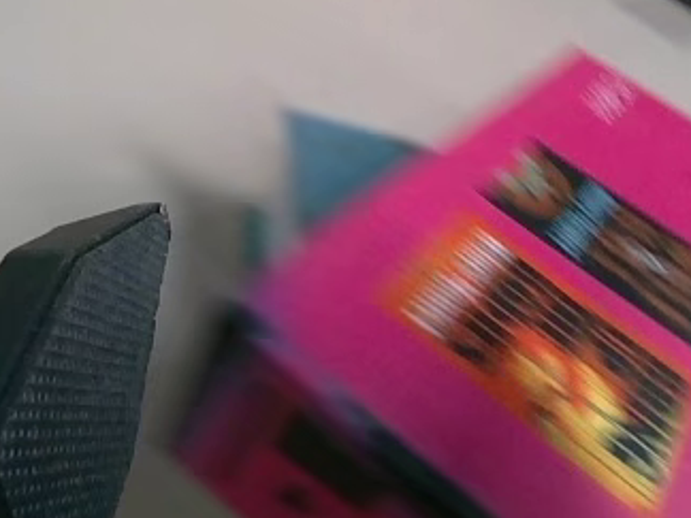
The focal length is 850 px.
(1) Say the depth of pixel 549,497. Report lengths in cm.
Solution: 11.4 cm
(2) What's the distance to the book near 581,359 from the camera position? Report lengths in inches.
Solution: 5.4 in
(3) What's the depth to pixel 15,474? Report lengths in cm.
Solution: 6.6 cm
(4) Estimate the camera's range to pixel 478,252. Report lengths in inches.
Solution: 5.8 in
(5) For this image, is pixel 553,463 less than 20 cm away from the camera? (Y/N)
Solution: Y
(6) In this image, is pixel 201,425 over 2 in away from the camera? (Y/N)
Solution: Y
